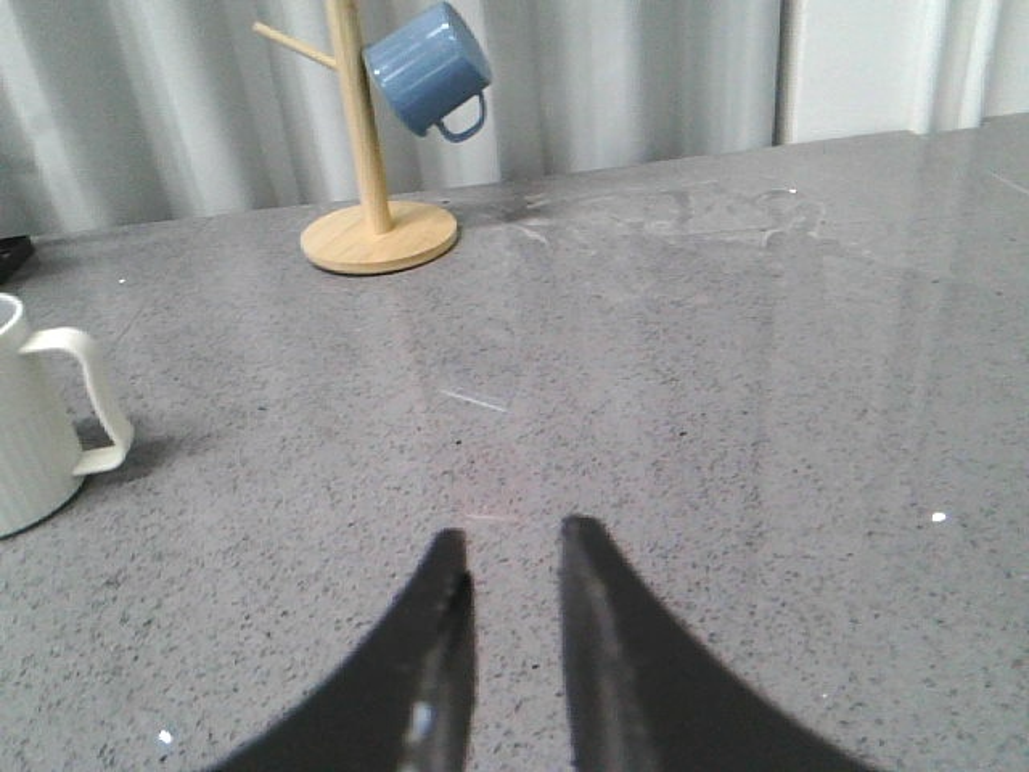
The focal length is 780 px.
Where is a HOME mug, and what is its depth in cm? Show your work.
Pixel: (430, 65)
Opposite edges: (392, 109), (481, 52)
Span in pixels = √((481 − 392)² + (109 − 52)²) = 106 px
Physical span ≈ 7.9 cm
Distance = focal length × physical span / span in pixels = 780 × 7.9 / 106 = 58.1 cm
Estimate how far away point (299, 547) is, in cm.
34.2
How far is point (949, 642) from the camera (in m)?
0.269
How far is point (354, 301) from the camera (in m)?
0.557
